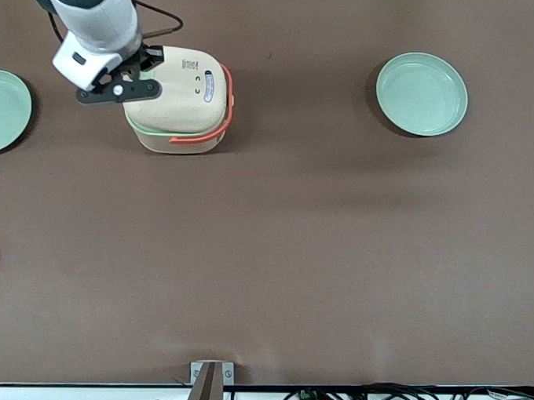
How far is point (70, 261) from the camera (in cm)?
104.3
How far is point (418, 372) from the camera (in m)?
0.959
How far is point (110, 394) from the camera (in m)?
0.968
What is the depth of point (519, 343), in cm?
97.4
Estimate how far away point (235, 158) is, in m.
1.113
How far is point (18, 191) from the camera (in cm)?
109.8
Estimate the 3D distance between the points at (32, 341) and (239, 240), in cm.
44.2
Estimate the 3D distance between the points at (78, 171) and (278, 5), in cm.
60.6
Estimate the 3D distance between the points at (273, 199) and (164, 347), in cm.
35.9
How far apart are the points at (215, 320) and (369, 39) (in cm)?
71.1
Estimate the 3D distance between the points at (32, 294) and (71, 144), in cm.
31.7
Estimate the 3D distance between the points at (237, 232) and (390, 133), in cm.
39.6
